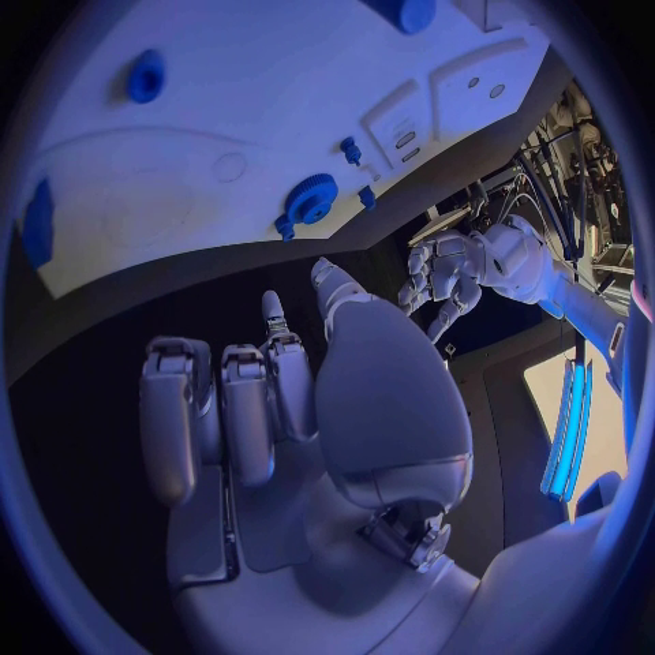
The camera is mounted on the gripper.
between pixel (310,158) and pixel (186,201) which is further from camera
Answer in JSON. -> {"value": "pixel (310,158)"}
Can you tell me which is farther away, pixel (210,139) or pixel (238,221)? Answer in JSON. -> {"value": "pixel (238,221)"}
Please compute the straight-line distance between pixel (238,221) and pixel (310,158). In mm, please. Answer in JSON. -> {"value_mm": 87}
